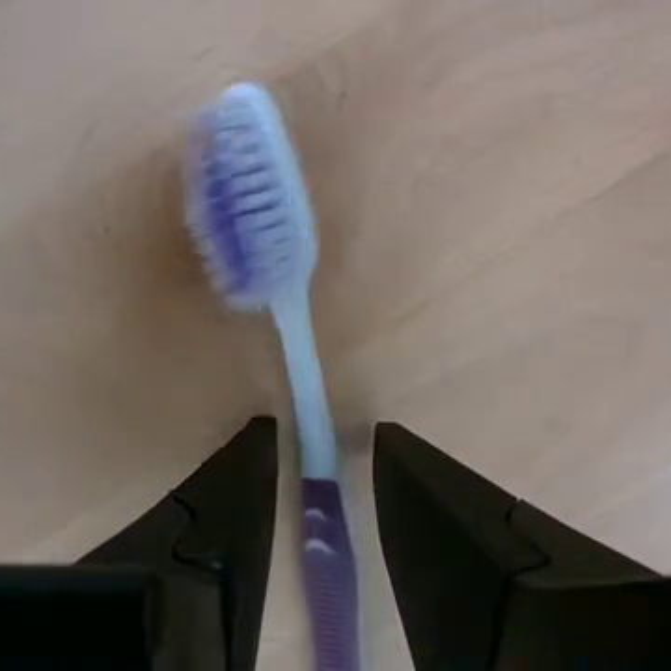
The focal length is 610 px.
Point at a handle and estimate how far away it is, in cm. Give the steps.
Position in the image: (310, 401)
Edge pixels: (216, 97), (358, 610)
Size in the image = sqrt((358 - 216)**2 + (610 - 97)**2) = 532 px
Real size ~ 9.2 cm
Distance from the camera = focal length * real size / size in the image = 610 * 9.2 / 532 = 10.5 cm
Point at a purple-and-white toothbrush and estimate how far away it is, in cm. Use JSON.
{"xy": [261, 205], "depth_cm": 8.7}
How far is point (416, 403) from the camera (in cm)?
10.4
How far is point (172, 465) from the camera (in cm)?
10.0
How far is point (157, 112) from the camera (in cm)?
8.8
